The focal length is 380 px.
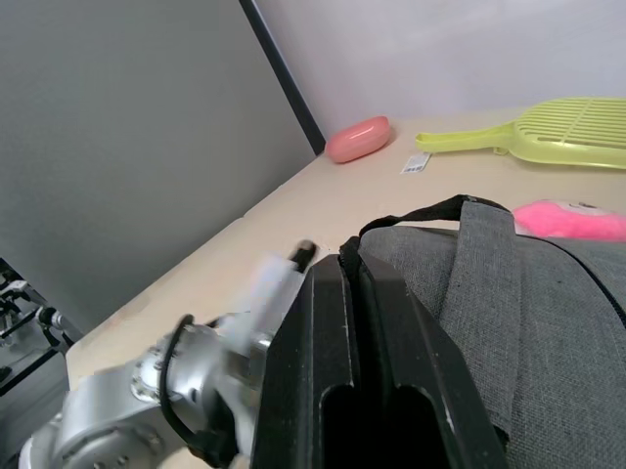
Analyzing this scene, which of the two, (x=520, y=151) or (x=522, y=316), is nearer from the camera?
(x=522, y=316)

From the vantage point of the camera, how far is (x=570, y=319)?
0.329 ft

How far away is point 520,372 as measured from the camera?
88 mm

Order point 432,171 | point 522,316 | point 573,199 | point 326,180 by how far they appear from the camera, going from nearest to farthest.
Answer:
1. point 522,316
2. point 573,199
3. point 432,171
4. point 326,180

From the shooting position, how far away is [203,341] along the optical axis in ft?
0.752

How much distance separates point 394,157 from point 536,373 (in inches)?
25.22

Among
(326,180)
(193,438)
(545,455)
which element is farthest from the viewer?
(326,180)

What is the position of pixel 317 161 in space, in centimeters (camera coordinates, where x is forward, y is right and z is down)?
(87.7, 1.2, -15.8)

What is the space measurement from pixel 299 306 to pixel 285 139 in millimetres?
882

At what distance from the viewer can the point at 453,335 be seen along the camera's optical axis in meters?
0.093

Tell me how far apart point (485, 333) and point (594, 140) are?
456 mm

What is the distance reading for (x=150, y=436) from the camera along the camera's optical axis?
22.5cm

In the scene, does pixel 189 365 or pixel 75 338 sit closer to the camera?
pixel 189 365

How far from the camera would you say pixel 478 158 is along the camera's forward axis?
554mm

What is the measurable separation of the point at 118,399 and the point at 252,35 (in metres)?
0.844

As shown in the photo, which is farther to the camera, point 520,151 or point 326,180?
point 326,180

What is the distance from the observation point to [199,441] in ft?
0.689

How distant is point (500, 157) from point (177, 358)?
490 mm

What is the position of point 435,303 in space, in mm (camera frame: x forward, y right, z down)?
(104, 33, 20)

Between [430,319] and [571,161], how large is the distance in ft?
1.574

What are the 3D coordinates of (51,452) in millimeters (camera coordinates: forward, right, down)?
(218, -149, 127)

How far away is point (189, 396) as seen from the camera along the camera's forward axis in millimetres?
212

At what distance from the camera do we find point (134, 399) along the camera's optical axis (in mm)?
223
